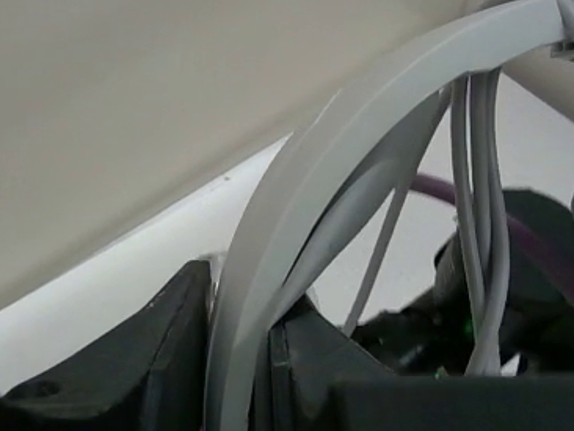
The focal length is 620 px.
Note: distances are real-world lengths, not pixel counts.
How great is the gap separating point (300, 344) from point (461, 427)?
6.0cm

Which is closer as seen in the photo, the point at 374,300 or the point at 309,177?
the point at 309,177

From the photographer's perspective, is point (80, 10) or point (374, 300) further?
point (374, 300)

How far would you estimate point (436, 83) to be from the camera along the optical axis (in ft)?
0.374

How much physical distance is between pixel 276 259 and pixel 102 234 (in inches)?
27.39

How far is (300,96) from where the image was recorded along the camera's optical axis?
2.737 feet

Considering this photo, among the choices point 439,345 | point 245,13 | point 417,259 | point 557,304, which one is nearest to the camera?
point 557,304

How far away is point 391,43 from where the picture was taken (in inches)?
34.87

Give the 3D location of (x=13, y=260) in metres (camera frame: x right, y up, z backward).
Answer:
(-0.314, -0.052, -0.694)

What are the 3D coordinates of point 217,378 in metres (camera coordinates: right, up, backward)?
(-0.012, -0.029, -0.108)

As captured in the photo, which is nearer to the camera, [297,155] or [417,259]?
[297,155]

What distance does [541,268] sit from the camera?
0.853ft

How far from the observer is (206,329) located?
113 millimetres

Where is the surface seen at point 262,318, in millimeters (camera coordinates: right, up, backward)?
(-4, -18, -106)

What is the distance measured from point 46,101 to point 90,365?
55.4 centimetres

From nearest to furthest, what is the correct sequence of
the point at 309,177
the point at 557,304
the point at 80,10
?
the point at 309,177 → the point at 557,304 → the point at 80,10

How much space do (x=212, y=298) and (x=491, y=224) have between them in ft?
0.262

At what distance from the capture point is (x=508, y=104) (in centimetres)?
85.2

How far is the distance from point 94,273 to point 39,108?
0.759 ft

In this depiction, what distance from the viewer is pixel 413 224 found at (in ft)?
2.469

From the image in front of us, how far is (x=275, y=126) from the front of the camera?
2.760ft

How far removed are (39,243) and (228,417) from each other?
656 millimetres

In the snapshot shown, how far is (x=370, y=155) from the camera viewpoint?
0.384ft
